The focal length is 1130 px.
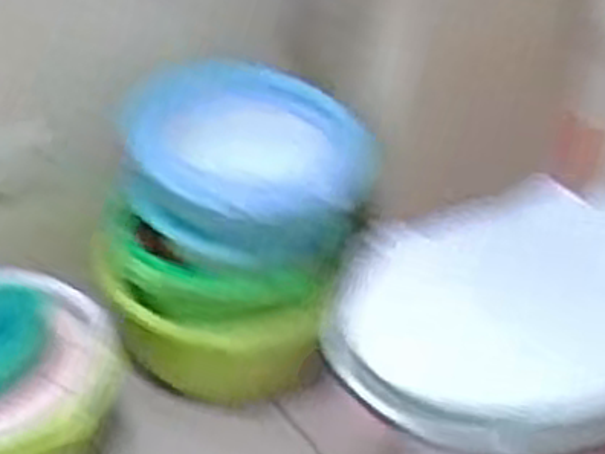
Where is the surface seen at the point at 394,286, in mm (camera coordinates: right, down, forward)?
(146, 94, 1806)

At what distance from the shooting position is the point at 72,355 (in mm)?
1589

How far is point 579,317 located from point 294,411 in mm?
464

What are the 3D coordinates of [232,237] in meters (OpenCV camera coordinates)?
(-0.100, 0.015, 1.623)

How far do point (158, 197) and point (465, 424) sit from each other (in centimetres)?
66.8

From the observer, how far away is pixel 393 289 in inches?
71.31

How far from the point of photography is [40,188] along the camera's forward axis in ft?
5.880

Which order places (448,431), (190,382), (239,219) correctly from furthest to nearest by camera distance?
(190,382) > (239,219) > (448,431)

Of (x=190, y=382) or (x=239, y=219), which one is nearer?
(x=239, y=219)

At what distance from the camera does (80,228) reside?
1.774m

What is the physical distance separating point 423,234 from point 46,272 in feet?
1.944

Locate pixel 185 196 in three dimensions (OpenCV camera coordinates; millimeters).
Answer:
(-174, -45, 1670)

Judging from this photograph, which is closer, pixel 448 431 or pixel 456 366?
pixel 448 431

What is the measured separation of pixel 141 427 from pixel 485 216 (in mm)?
623

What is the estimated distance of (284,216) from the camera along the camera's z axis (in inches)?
62.90

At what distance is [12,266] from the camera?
1.757m

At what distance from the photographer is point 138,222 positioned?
173.3 centimetres

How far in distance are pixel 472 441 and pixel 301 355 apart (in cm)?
49.1

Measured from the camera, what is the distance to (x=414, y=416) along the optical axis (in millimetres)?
1253

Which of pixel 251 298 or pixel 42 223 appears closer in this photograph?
pixel 251 298

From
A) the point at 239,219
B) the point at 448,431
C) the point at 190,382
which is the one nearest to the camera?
the point at 448,431

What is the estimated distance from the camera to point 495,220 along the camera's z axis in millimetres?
1702

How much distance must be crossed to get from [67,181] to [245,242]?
347 millimetres
